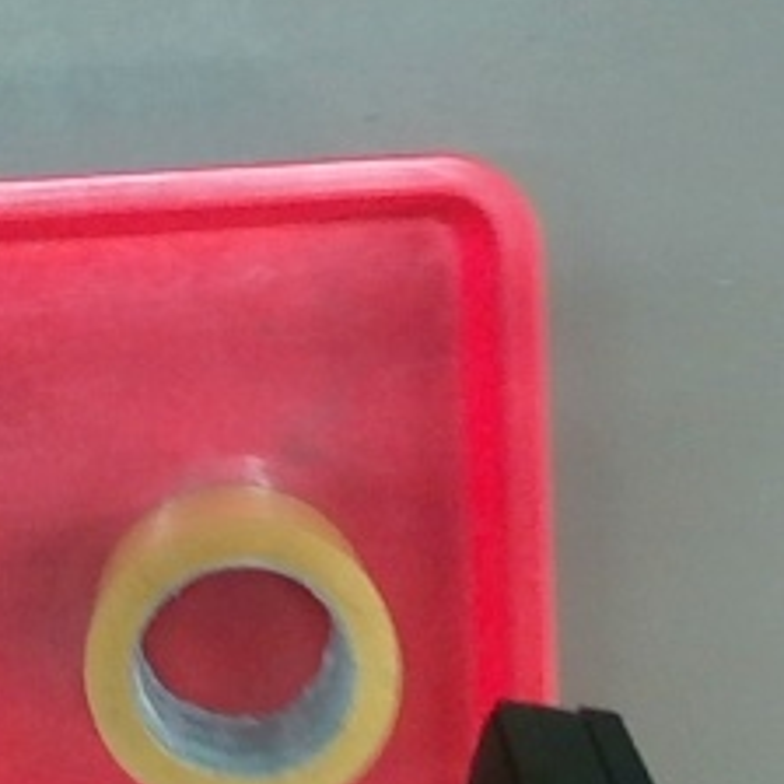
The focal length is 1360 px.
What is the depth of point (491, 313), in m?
0.497
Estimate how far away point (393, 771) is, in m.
0.536
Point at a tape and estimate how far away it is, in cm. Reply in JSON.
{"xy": [274, 764], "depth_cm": 49.3}
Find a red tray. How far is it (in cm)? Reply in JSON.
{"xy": [40, 358], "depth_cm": 50.3}
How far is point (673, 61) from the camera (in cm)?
50.7
